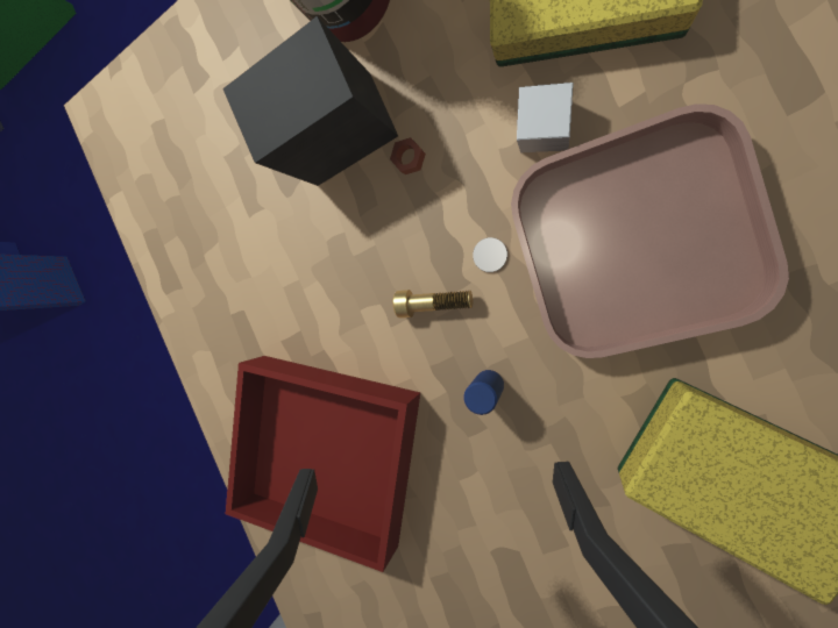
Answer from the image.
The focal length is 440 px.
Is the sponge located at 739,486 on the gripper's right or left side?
right

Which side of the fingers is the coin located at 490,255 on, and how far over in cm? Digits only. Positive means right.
3.3

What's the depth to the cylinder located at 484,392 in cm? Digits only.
21.2

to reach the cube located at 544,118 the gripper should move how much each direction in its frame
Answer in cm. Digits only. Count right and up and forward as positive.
[5.1, 11.2, 10.5]

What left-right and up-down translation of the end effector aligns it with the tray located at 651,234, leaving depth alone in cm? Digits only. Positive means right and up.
[10.5, 6.1]

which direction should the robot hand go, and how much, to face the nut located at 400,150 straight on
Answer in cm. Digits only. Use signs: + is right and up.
[-1.6, 9.5]

